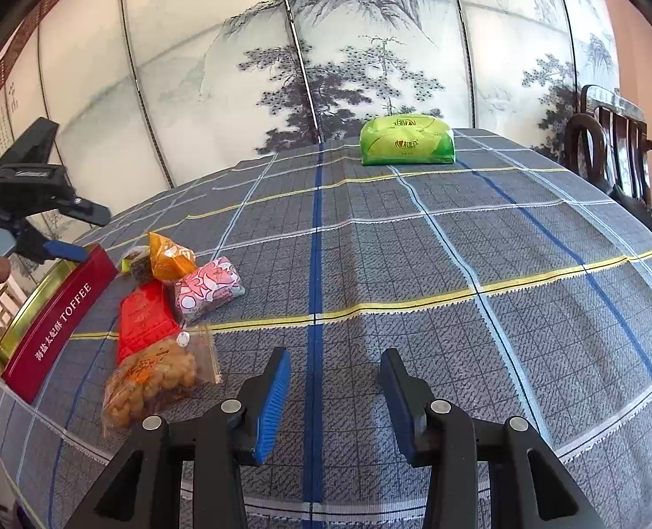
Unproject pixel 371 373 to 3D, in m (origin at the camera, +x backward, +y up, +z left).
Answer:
(-0.124, -0.053, -0.022)

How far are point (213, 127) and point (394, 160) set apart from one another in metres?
0.583

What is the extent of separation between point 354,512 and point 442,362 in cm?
8.4

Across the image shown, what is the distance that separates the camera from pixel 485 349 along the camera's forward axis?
0.120 metres

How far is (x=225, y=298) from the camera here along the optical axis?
190 millimetres

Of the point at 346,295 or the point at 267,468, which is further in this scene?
the point at 346,295

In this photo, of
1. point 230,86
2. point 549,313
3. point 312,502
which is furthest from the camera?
point 230,86

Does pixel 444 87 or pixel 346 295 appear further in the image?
pixel 444 87

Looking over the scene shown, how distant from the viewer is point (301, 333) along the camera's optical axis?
15.7 centimetres

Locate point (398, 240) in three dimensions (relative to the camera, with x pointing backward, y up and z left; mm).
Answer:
(-214, 20, -58)

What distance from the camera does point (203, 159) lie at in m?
0.728

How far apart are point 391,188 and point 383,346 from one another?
21.5cm

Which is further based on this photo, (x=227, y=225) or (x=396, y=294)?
(x=227, y=225)

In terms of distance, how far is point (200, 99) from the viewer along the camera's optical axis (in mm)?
614

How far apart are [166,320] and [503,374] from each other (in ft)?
0.718

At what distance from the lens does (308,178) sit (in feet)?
1.259

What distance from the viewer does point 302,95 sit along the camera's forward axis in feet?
2.054

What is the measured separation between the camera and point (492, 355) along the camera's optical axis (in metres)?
0.116

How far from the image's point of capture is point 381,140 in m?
0.347

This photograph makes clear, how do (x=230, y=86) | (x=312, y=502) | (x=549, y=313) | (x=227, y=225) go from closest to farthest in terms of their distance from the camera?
(x=312, y=502)
(x=549, y=313)
(x=227, y=225)
(x=230, y=86)

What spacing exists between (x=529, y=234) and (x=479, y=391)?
15.9 centimetres

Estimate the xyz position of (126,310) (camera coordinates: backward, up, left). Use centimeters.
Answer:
(-19.8, -3.8, 18.5)

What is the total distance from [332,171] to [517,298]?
0.312 meters
